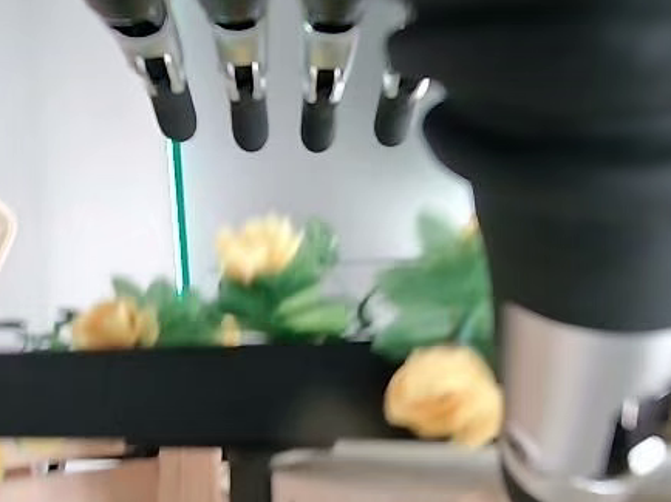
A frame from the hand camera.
camera range gap the spot at pixel (x=514, y=334) over the spot at pixel (x=631, y=108) (inches): 1.1
farther item, the spot at pixel (x=348, y=339) vs the spot at pixel (x=402, y=390): spot at pixel (x=348, y=339)
depth at the spot at pixel (x=484, y=468) (inches): 4.9
the spot at pixel (x=13, y=368) z distance from camera (inches): 7.0
the spot at pixel (x=418, y=422) distance from viewpoint (inches): 5.2
the spot at pixel (x=13, y=368) / the spot at pixel (x=514, y=334) distance (inches): 7.3
